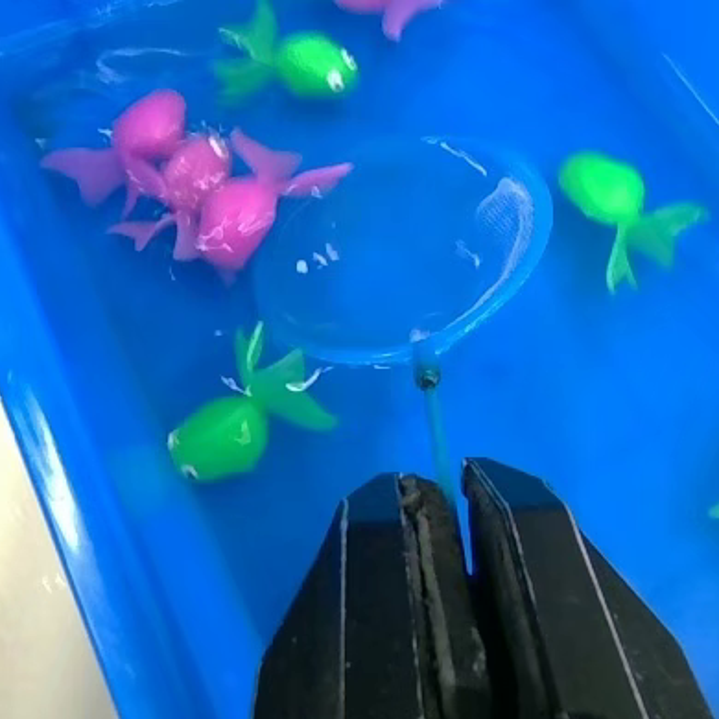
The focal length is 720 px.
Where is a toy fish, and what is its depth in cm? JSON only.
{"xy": [220, 441], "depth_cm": 15.6}
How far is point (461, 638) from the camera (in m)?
0.065
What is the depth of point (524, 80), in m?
0.199
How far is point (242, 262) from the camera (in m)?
0.174
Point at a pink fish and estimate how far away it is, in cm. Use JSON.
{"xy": [152, 128], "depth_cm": 18.2}
